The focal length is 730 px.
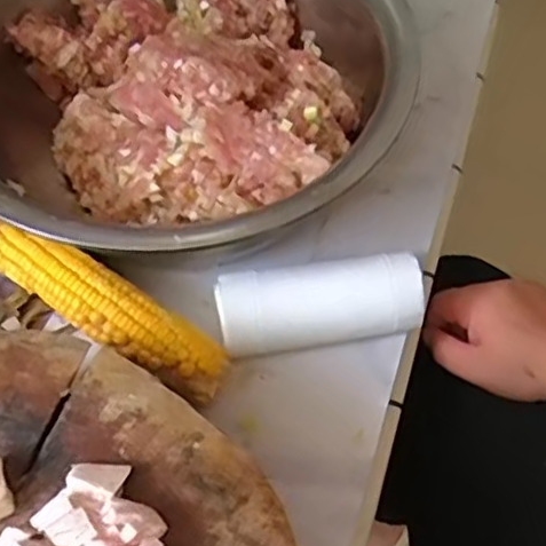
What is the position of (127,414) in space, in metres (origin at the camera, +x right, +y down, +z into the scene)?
(-0.068, 0.067, 0.344)

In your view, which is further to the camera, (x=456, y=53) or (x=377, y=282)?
(x=456, y=53)

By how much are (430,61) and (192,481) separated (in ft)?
1.330

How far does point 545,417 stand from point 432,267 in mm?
124

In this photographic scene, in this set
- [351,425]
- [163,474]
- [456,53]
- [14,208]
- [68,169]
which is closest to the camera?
[163,474]

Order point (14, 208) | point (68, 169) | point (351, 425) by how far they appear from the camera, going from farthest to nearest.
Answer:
point (68, 169), point (351, 425), point (14, 208)

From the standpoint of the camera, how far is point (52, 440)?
13.33 inches

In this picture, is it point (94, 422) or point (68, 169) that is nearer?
point (94, 422)

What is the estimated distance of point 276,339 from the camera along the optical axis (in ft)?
1.452

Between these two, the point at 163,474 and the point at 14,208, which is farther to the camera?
the point at 14,208

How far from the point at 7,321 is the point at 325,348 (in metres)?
0.199

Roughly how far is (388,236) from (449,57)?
0.195 meters

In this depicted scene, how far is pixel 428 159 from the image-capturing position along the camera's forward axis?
1.776 feet

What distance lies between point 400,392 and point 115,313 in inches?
7.11

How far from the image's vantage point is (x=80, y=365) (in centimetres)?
35.8

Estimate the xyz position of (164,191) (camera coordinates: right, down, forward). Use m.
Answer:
(-0.064, -0.048, 0.440)

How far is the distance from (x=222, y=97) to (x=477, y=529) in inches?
12.61

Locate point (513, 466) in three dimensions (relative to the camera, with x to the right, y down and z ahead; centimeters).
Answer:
(15.7, 12.6, 46.3)

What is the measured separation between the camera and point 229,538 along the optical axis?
31.4 centimetres

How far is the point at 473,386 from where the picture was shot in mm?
480

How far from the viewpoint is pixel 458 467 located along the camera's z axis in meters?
0.489

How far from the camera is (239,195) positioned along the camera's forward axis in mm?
437

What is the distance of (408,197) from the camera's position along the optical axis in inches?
20.77
